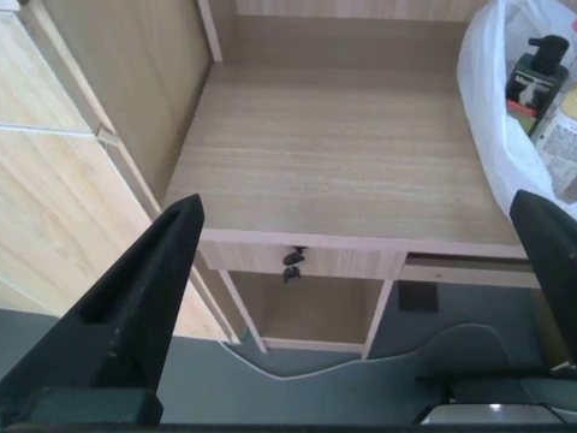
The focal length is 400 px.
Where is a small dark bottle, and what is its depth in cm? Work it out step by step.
Location: (539, 76)
Edge pixels: (513, 68), (556, 92)
Size in the image = √((556 - 513)² + (92 - 68)²) = 49 px
Real size ≈ 6.1 cm
Distance from the camera = focal length · real size / size in the image = 400 · 6.1 / 49 = 49.8 cm
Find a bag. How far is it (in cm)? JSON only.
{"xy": [485, 58], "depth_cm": 47.5}
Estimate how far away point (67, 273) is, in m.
0.772
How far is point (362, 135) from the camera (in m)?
0.568
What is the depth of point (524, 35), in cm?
56.4
